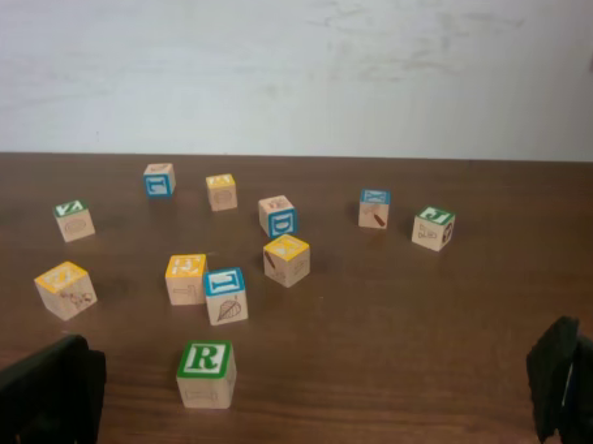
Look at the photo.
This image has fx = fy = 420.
Query: The small cube located at 286,254 — how wide is it in reality? Round it.
Result: 4cm
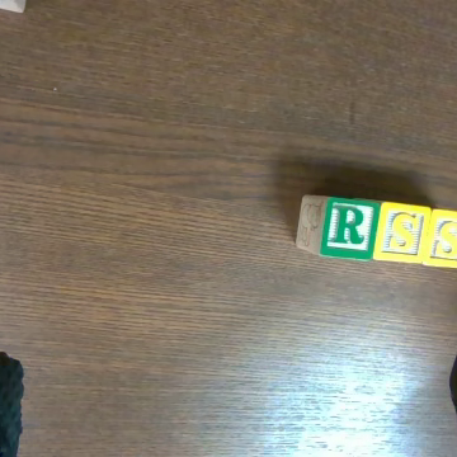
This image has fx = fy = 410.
Query: The green-bordered cube located at 338,220 — how wide is it in reality? Round it.
Result: 4cm
